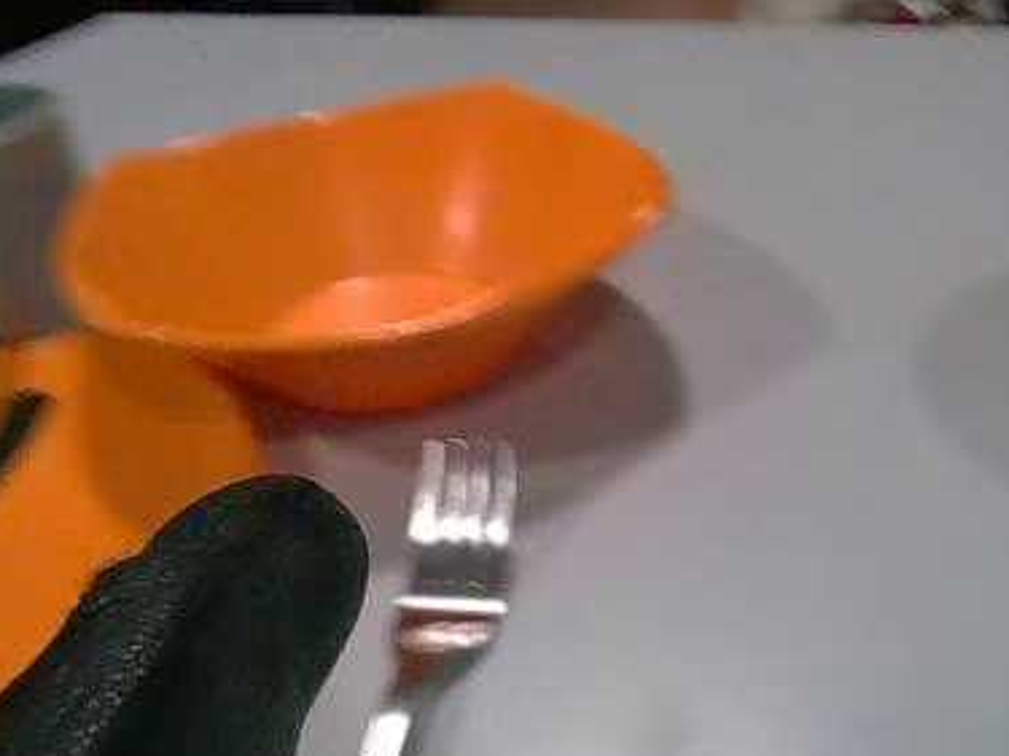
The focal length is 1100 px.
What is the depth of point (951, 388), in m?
0.337
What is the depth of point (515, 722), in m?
0.246
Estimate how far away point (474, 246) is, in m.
0.403
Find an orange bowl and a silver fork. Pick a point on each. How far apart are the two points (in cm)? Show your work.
Orange bowl: at (364, 259), depth ≈ 40.4 cm
Silver fork: at (453, 603), depth ≈ 27.7 cm
Gap in the image plane ≈ 12.0 cm
Depth gap = 40.4 − 27.7 = 12.7 cm
Distance = √(gap in the image plane² + depth gap²) = √(12.0² + 12.7²) = 17.5 cm
